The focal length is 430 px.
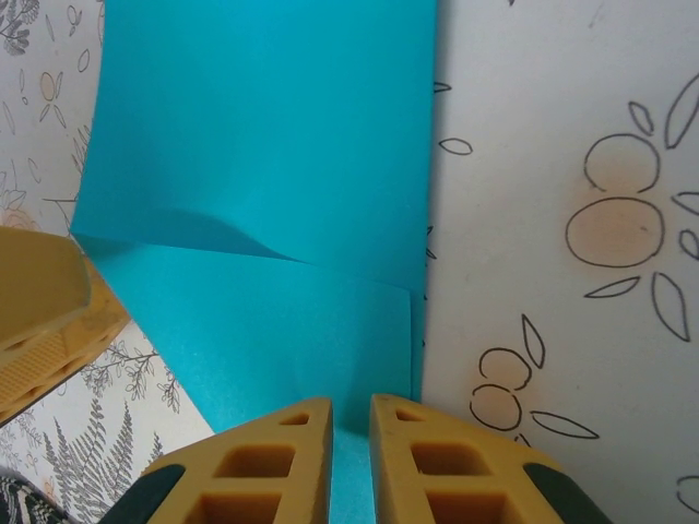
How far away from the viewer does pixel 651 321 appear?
0.064 m

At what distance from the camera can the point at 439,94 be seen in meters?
0.075

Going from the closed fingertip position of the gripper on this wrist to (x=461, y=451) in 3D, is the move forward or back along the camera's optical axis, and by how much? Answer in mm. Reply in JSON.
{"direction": "back", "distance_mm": 21}

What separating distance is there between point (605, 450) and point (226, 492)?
0.060 meters

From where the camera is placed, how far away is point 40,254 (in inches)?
3.29

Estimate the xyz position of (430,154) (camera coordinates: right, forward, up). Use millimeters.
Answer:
(14, 78, 19)

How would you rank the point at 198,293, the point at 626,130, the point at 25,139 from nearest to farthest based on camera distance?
the point at 626,130 → the point at 198,293 → the point at 25,139

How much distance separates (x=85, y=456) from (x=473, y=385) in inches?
7.11

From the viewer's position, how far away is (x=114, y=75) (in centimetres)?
11.9

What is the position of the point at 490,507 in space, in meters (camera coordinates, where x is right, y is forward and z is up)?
(0.020, 0.060, -0.035)

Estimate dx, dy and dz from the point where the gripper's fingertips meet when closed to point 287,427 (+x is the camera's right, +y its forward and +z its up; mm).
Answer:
(-12, -17, 5)

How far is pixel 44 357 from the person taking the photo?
0.105 meters

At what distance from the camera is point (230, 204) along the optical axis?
10.2cm

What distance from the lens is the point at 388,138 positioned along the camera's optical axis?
80mm

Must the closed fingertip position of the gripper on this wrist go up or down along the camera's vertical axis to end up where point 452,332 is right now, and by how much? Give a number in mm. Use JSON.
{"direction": "up", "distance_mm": 21}

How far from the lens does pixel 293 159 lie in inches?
3.59

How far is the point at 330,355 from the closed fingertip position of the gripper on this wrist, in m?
0.015

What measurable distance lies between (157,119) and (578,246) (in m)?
0.103

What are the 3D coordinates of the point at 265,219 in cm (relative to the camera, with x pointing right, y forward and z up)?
(-1.9, 9.7, 0.9)

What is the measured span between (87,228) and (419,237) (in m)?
0.093

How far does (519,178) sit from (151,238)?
9.0cm

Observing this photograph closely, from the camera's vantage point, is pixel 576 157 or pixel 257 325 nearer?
pixel 576 157

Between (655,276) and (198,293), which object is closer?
(655,276)

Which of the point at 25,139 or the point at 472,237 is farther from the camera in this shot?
the point at 25,139

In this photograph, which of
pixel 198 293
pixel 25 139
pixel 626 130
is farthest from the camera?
pixel 25 139

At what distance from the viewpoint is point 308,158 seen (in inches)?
3.52

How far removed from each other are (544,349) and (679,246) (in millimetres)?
25
